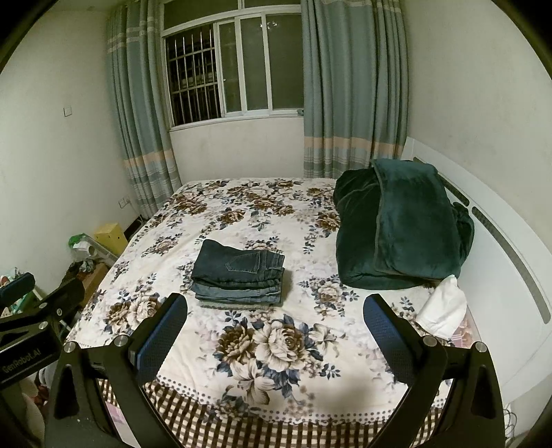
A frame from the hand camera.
nearest pick (the spot at pixel (211,210), the white cloth at (442,307)):
The white cloth at (442,307)
nearest pick (the bulky dark green blanket at (400,224), the spot at pixel (392,71)):
The bulky dark green blanket at (400,224)
nearest pick (the spot at pixel (286,180), the spot at pixel (127,354)):
The spot at pixel (127,354)
nearest pick (the spot at pixel (324,221), the spot at pixel (418,171)):
The spot at pixel (418,171)
